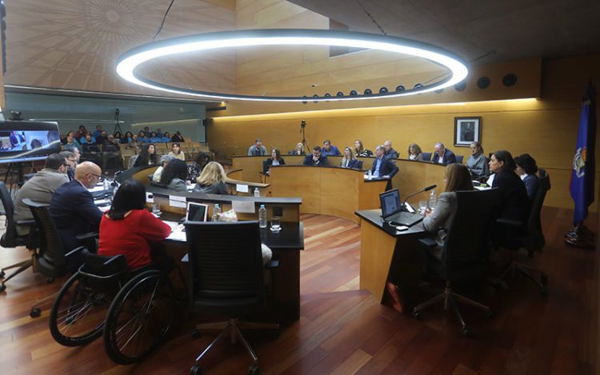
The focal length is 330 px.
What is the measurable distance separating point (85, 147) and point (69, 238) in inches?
347

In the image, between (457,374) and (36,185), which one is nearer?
(457,374)

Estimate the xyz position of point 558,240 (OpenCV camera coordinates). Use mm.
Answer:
(3535, 724, 4562)

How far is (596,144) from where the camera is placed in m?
6.27

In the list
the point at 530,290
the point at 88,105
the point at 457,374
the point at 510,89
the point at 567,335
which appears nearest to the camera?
the point at 457,374

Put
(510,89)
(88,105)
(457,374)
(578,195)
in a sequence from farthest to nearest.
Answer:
(88,105) → (510,89) → (578,195) → (457,374)

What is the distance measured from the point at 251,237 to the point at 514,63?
7.41 m

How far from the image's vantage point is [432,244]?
2.51 meters

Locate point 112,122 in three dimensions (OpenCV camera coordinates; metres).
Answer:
(-7.40, -2.56, 13.14)

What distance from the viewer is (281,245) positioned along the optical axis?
2402 millimetres

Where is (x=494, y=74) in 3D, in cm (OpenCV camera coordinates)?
(421, -244, 719)

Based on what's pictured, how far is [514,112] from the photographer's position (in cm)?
726

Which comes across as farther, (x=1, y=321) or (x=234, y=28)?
(x=234, y=28)

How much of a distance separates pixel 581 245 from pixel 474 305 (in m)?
2.69

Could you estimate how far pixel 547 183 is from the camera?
10.9 feet

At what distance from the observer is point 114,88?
10.3 meters

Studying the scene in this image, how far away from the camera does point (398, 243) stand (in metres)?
2.73

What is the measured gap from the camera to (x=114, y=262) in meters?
2.12

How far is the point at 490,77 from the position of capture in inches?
286

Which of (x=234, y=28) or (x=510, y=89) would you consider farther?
(x=234, y=28)

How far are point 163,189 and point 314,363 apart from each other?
2413 millimetres

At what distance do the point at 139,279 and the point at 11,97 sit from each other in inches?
485

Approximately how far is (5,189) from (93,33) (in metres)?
8.73
